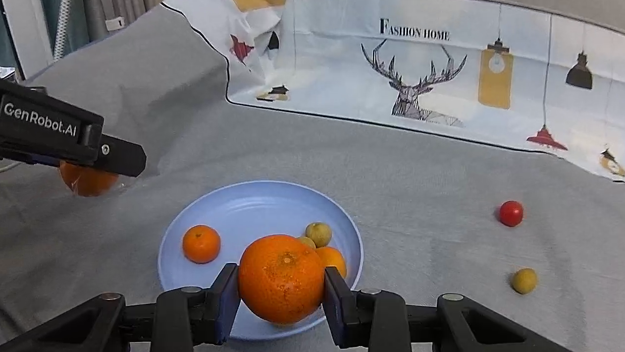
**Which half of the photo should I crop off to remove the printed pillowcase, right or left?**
right

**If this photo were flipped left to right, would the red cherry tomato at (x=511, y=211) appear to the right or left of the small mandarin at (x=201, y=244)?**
left

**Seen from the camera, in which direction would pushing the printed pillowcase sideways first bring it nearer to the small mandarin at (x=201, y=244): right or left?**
left

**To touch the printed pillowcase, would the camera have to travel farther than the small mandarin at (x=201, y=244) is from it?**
yes

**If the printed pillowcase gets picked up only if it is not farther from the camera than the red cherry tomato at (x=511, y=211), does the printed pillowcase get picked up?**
no

